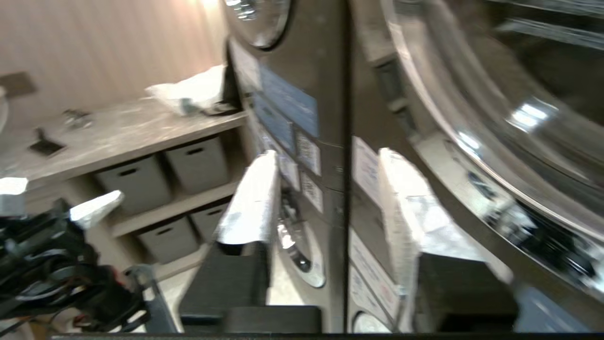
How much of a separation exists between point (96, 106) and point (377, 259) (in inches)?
57.74

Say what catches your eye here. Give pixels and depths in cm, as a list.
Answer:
- wooden shelf [118,137]: 121.5 cm

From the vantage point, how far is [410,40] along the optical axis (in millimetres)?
321

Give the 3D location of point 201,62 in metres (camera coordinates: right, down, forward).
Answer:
(-0.491, -0.531, 1.491)

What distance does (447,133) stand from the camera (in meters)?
0.32

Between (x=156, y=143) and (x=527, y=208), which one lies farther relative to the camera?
(x=156, y=143)

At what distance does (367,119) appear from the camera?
1.364ft

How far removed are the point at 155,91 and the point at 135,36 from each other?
0.847ft

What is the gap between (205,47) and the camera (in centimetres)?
146.6

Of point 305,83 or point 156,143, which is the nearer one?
point 305,83

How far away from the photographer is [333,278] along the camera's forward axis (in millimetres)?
972

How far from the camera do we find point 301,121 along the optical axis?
657 mm

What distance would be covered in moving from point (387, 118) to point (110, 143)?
117.0 centimetres

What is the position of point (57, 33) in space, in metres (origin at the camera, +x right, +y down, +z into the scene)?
(-0.942, -0.530, 1.175)

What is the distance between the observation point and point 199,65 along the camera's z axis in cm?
149.5

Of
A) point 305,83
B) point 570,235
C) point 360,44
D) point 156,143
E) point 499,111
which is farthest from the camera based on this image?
point 156,143

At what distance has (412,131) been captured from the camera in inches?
13.89

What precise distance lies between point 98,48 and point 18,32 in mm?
247
